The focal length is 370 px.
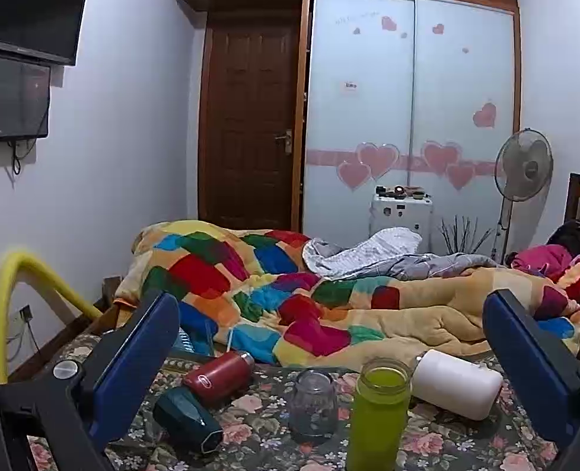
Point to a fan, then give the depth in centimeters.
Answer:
(523, 169), 171.6 centimeters

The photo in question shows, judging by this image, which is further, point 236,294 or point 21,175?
point 21,175

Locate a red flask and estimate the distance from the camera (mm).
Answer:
(218,377), 540 mm

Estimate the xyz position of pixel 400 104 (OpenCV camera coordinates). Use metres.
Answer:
(0.725, -0.861, 2.221)

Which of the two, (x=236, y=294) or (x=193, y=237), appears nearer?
(x=236, y=294)

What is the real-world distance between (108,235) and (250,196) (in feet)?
4.666

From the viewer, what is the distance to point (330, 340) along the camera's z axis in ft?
2.847

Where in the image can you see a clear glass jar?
(313,403)

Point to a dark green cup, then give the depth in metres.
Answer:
[187,419], 0.433 metres

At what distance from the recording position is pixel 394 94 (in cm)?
220.9

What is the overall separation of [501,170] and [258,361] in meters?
1.678

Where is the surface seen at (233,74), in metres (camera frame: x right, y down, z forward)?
(-0.508, -1.346, 2.867)

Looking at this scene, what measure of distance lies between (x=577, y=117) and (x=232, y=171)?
2616 millimetres

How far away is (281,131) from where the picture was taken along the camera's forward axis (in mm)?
2934

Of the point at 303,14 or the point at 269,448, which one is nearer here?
the point at 269,448

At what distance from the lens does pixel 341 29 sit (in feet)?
7.007

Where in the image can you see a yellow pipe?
(0, 309)

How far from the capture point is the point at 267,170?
303.5 centimetres

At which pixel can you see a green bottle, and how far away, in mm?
(378, 418), 348 mm

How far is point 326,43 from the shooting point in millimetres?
2177

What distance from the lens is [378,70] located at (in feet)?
7.157

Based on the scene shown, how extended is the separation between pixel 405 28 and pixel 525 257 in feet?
5.490

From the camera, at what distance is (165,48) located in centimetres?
230.6
